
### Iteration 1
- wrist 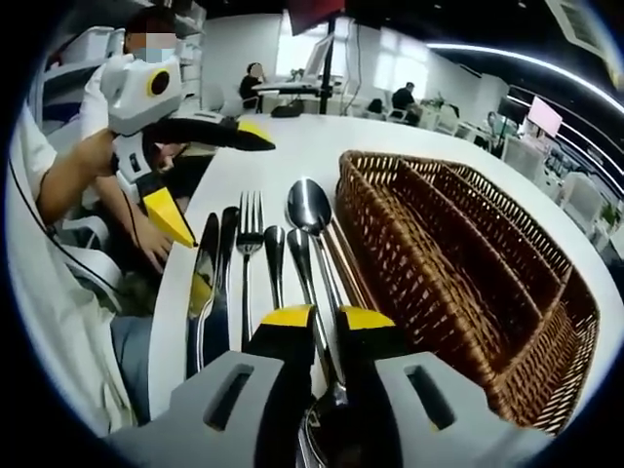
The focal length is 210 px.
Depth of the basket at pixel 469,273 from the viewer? Measured from the camera, the basket at pixel 469,273 is 0.151 m away.
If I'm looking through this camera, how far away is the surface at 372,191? Along the camera's viewing axis, the surface at 372,191 is 0.163 m out.
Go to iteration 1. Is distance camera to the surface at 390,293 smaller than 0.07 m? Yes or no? no

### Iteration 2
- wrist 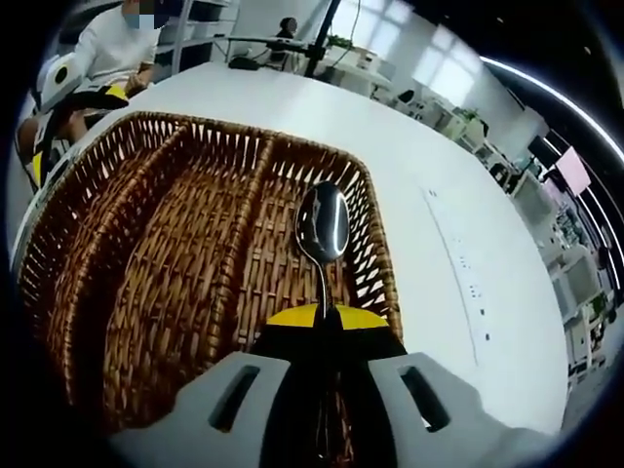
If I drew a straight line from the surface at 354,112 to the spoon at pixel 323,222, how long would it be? From the surface at 354,112 to the spoon at pixel 323,222 it is 0.385 m.

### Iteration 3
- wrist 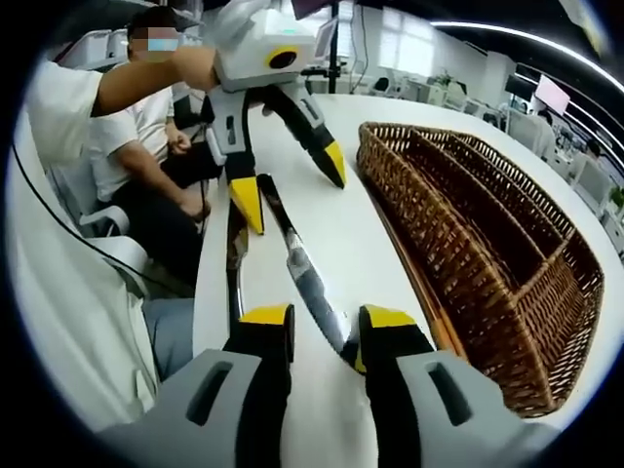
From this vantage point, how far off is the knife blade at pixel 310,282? The estimated depth of the knife blade at pixel 310,282 from the camera is 0.148 m.

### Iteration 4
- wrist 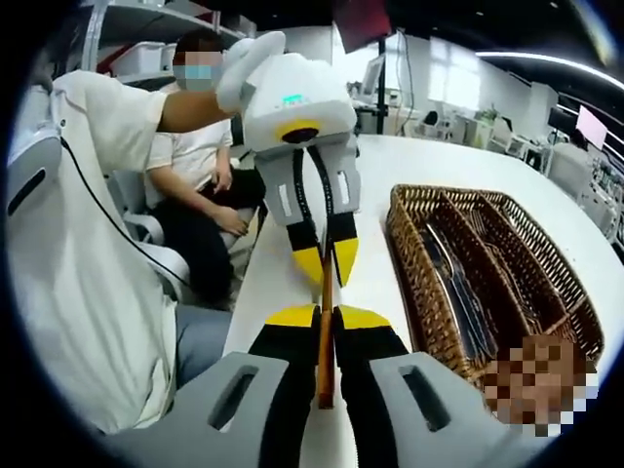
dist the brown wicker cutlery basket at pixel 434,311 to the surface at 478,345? Measured in 3D, the distance from the brown wicker cutlery basket at pixel 434,311 to the surface at 478,345 is 0.077 m.

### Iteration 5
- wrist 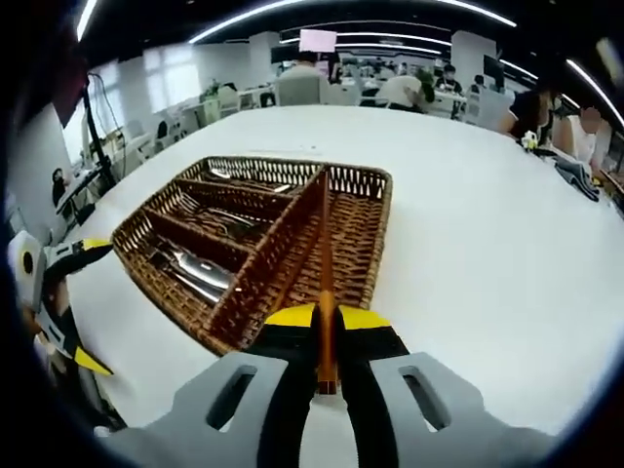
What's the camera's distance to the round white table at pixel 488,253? The scene depth at the round white table at pixel 488,253 is 0.214 m.
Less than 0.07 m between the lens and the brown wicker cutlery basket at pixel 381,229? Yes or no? no
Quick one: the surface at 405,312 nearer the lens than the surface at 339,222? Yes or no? yes
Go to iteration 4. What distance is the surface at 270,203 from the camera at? The surface at 270,203 lies at roughly 0.166 m from the camera.
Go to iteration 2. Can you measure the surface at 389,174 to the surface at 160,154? The Euclidean distance from the surface at 389,174 to the surface at 160,154 measures 0.275 m.
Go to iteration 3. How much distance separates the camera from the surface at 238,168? As far as I can tell, the surface at 238,168 is 0.155 m from the camera.
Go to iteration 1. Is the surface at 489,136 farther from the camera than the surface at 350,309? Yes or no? yes
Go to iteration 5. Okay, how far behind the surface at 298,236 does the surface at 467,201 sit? Taking the surface at 298,236 as the reference, the surface at 467,201 is farther away by 0.066 m.
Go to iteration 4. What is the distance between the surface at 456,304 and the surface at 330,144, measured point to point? The 3D distance between the surface at 456,304 and the surface at 330,144 comes to 0.202 m.
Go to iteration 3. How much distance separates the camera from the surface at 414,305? Looking through the camera, the surface at 414,305 is about 0.134 m away.
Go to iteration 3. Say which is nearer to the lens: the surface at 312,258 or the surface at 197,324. The surface at 312,258 and the surface at 197,324 differ in depth, and the closer of them is the surface at 197,324.
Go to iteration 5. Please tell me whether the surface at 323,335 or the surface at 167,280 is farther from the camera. For the surface at 323,335 versus the surface at 167,280, the deeper object is the surface at 167,280.
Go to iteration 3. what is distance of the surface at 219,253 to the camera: The range from the camera to the surface at 219,253 is 0.162 m.
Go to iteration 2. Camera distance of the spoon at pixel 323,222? Seen from the camera, the spoon at pixel 323,222 lies at a depth of 0.148 m.
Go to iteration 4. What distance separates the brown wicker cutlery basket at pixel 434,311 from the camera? As far as I can tell, the brown wicker cutlery basket at pixel 434,311 is 0.145 m from the camera.
